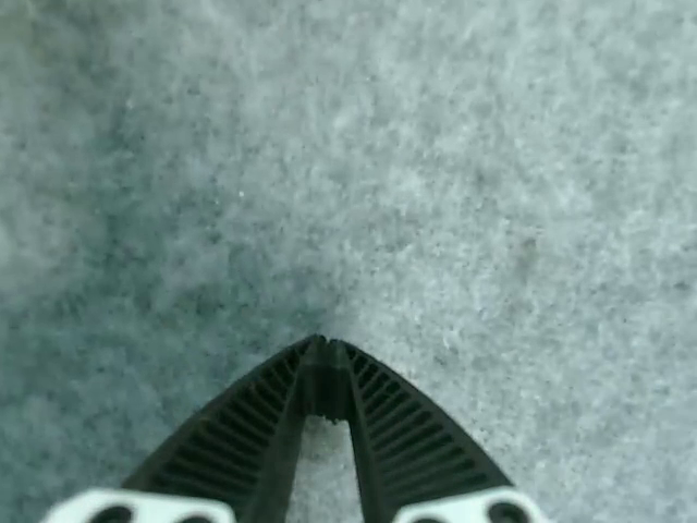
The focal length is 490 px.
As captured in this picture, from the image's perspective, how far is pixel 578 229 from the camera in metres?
0.129

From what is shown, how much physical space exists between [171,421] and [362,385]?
2.13 inches

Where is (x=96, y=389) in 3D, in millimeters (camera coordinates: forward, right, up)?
(126, -67, -33)

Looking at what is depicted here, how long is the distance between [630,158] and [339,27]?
83mm

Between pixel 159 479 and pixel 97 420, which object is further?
pixel 97 420

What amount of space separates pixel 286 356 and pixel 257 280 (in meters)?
0.021

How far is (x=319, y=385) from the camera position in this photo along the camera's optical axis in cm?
11.4

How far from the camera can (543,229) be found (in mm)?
128

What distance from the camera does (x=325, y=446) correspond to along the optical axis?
12.8 cm

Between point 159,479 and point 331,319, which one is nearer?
point 159,479

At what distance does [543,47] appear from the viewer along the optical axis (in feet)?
0.422

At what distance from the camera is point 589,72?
0.129 metres

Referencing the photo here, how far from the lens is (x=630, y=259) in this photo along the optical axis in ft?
0.423

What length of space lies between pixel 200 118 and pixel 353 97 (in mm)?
39

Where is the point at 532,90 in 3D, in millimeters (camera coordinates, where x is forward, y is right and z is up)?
(128, 45, 45)

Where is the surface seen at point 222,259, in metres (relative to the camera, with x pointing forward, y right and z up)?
(0.126, -0.035, 0.001)

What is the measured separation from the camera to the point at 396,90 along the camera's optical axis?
127 mm

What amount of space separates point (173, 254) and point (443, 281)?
0.229ft

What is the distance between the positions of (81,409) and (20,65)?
90 millimetres

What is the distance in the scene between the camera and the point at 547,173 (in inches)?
5.06
